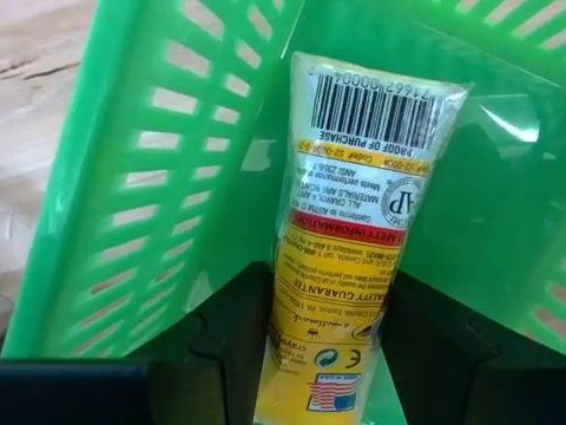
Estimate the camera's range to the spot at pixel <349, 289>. That's 8.3 cm.
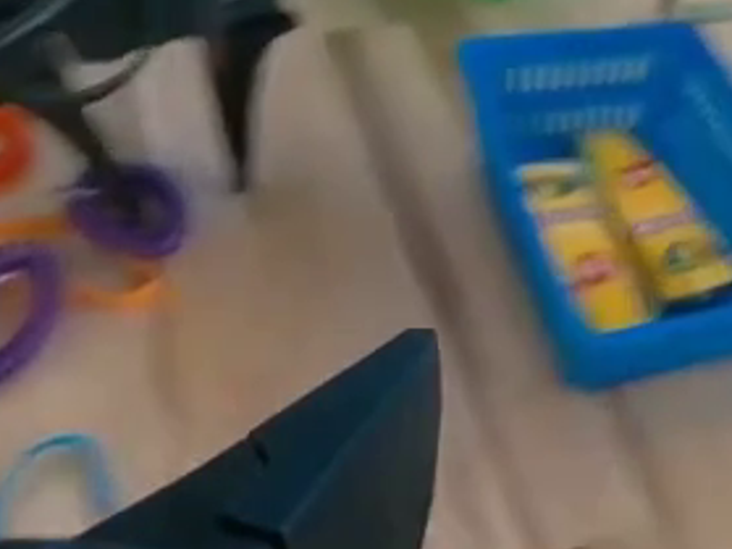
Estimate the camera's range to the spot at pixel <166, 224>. That's 35.5 cm.
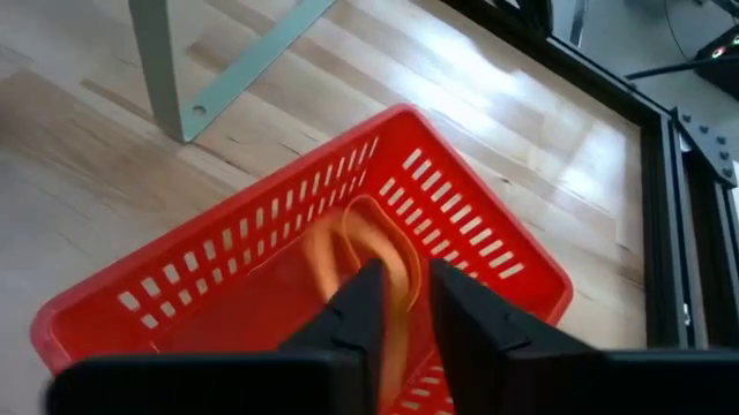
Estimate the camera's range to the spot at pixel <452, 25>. That's 30.9 cm.
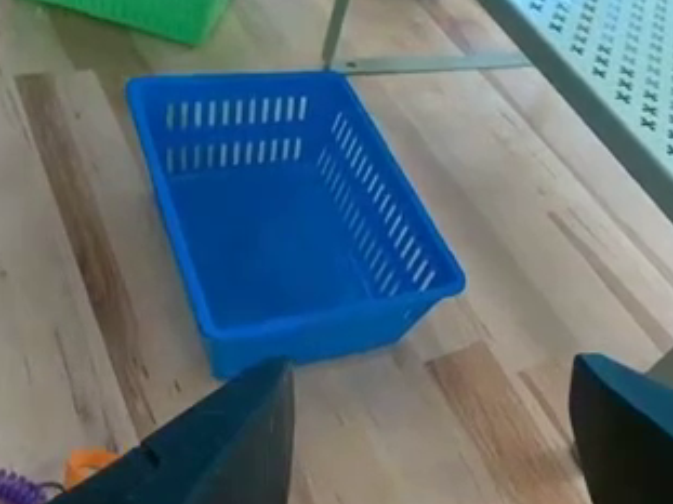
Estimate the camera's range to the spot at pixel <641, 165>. That's 24.9 cm.
